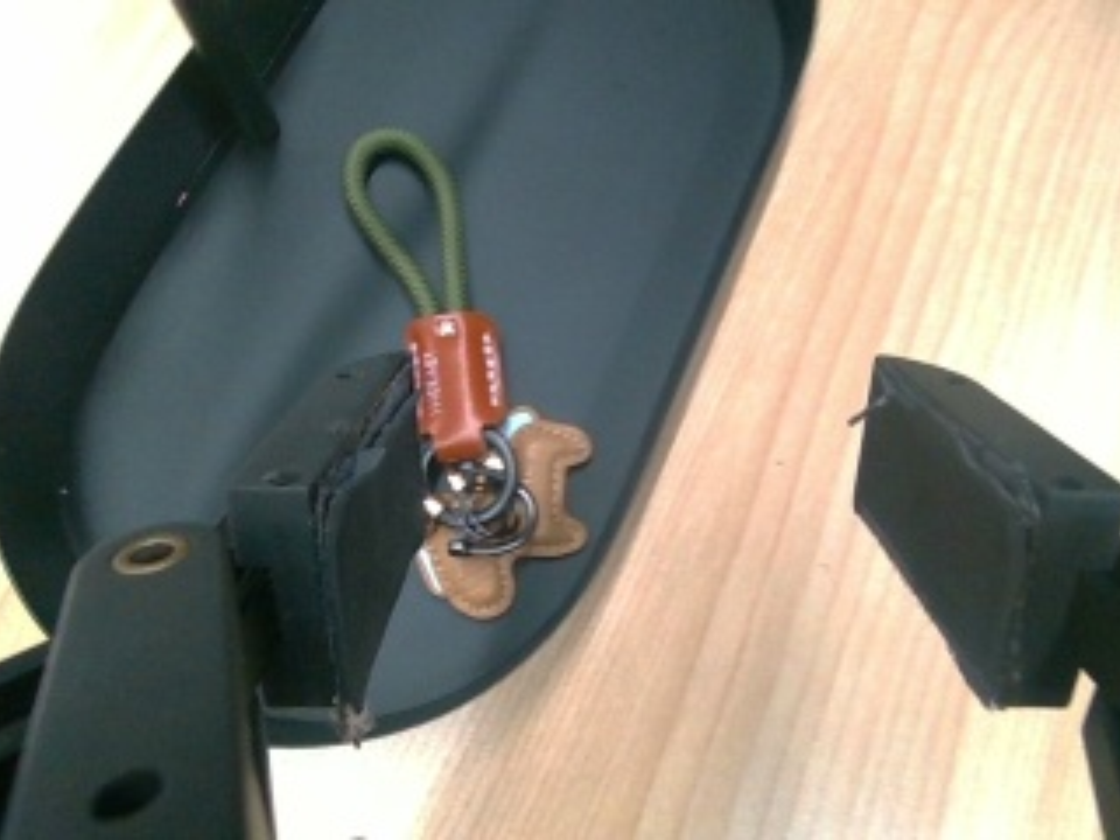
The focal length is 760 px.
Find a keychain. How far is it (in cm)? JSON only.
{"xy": [495, 502], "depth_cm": 19.3}
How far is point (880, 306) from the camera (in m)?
0.235
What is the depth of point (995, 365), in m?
0.233
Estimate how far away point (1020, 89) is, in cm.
25.9
